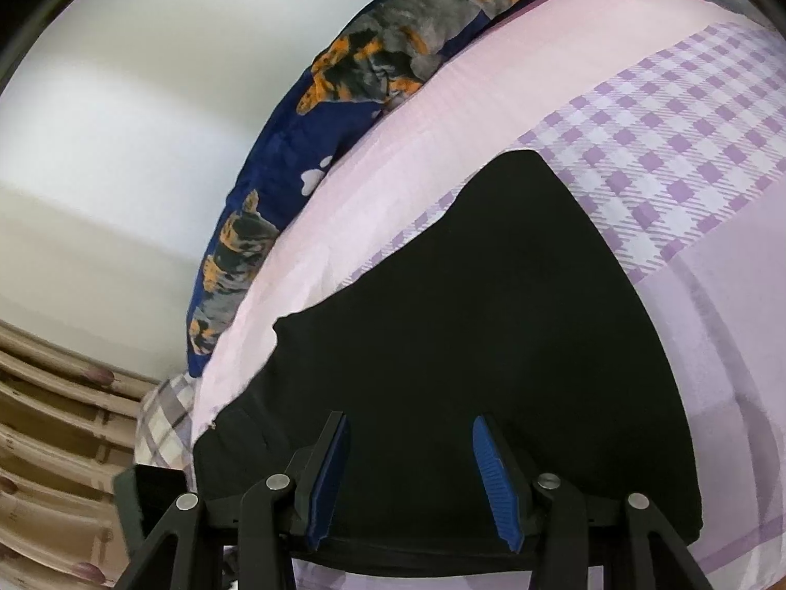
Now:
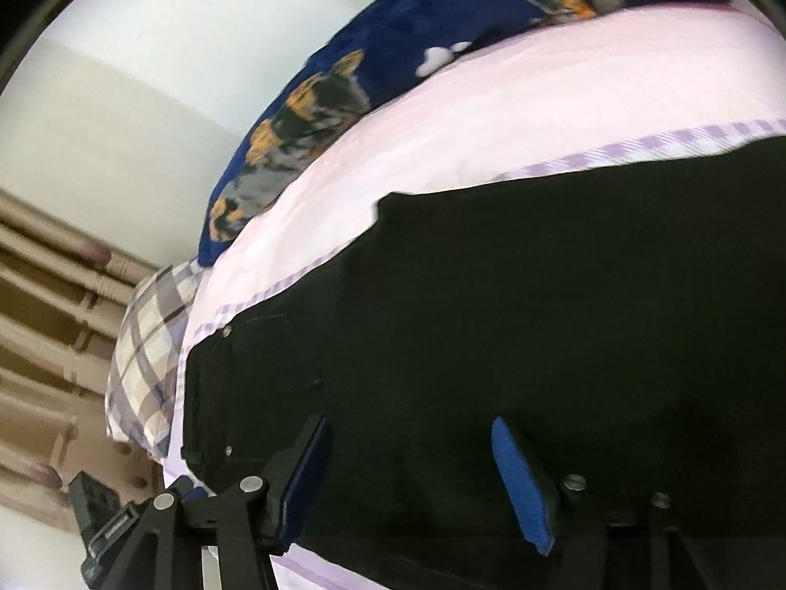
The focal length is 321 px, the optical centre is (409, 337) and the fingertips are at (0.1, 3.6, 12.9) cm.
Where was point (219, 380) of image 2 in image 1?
[220, 466]
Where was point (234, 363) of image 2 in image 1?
[226, 452]
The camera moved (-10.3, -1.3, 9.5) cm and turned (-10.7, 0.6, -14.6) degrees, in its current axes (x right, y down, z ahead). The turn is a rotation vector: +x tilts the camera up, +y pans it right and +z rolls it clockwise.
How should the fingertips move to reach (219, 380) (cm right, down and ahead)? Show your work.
Match in image 1: (220, 466)
Lens distortion: too large to triangulate
Estimated depth ≈ 26.7 cm
Right of the camera ≈ -18.2 cm
Down from the camera ≈ 4.1 cm
From the fingertips = (right, down, depth) - fingertips = (-18.2, 4.1, 26.7) - (0.1, 3.6, 12.9) = (-18.3, 0.5, 13.8) cm
Would closing now pinch that exact spot? no
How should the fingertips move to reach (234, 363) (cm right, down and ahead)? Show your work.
Match in image 1: (226, 452)
Lens distortion: too large to triangulate
Estimated depth ≈ 25.9 cm
Right of the camera ≈ -15.8 cm
Down from the camera ≈ 2.3 cm
From the fingertips = (right, down, depth) - fingertips = (-15.8, 2.3, 25.9) - (0.1, 3.6, 12.9) = (-15.9, -1.3, 13.0) cm
Would closing now pinch that exact spot? no
